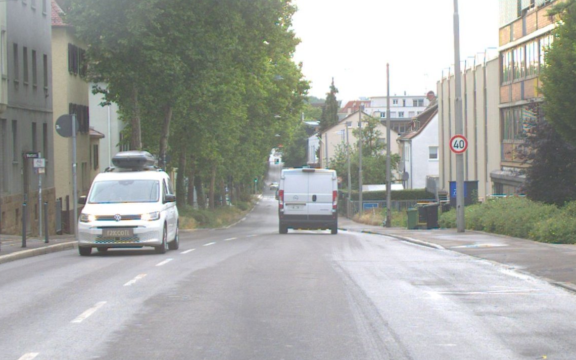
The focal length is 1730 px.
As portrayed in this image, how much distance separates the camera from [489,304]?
20768 mm

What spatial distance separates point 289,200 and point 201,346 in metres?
43.0

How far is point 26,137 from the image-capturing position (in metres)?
65.4

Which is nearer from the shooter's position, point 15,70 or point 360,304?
point 360,304

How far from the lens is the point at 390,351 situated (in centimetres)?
1516

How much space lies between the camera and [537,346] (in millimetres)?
15580

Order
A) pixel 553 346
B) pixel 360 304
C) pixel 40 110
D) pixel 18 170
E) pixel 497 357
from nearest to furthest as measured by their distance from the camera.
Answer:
pixel 497 357
pixel 553 346
pixel 360 304
pixel 18 170
pixel 40 110

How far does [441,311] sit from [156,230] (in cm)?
1677

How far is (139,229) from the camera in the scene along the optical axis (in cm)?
3578

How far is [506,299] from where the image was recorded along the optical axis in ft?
71.0

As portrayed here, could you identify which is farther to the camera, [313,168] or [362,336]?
[313,168]

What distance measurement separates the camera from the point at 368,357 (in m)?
14.7

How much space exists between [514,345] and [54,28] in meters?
60.0

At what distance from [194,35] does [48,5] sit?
13.2m

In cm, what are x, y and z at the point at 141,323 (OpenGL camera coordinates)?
(-152, -147, -1794)

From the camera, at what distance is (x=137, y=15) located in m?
60.6

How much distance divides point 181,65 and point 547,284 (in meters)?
36.6

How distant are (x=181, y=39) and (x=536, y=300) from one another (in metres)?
39.8

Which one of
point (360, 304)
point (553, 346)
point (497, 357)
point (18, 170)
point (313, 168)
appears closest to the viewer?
point (497, 357)

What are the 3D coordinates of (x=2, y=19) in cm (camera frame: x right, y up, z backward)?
(-985, 551, -6022)

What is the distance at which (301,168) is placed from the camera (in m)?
58.8

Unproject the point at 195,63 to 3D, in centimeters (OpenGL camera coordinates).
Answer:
(-333, 416, -6250)
